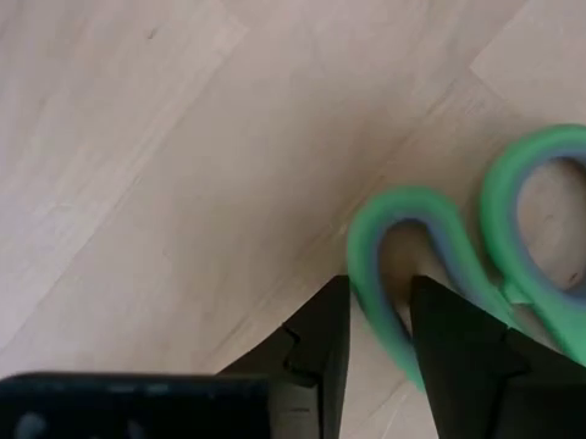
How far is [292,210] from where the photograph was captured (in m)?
0.103

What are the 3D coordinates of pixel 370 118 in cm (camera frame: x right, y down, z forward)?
(1.9, -2.5, 9.7)

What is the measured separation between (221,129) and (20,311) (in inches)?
2.99

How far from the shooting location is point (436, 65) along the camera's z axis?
93 millimetres

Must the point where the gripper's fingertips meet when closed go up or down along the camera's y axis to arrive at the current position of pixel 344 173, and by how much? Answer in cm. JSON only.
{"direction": "up", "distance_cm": 3.2}

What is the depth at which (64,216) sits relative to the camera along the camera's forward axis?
0.357 ft

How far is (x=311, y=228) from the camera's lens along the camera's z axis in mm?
103

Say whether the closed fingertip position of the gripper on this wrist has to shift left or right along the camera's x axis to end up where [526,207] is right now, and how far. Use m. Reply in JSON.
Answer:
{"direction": "right", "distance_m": 0.039}

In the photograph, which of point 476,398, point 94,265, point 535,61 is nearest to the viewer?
point 476,398

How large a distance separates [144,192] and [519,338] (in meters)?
0.092

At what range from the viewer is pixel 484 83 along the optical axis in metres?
0.092

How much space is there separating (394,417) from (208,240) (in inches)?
2.91

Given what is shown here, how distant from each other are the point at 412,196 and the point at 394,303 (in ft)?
0.096

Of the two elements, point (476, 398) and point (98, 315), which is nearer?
point (476, 398)

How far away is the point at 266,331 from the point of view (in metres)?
0.110

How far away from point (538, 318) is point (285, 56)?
0.095 meters

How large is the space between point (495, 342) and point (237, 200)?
0.068 meters

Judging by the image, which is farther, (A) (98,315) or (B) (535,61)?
(A) (98,315)

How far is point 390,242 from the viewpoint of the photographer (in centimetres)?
10.1

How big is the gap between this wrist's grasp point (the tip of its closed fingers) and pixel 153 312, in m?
0.059

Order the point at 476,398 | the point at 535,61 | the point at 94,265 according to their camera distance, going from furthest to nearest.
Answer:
the point at 94,265 > the point at 535,61 > the point at 476,398

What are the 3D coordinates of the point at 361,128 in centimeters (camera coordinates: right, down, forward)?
(1.7, -2.3, 9.7)

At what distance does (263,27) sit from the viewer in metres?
0.095

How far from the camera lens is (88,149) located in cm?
10.5

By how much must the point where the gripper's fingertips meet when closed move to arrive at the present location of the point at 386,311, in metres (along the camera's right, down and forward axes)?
(0.003, 0.003, -0.008)

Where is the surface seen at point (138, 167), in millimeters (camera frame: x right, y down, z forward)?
(-39, -13, 105)
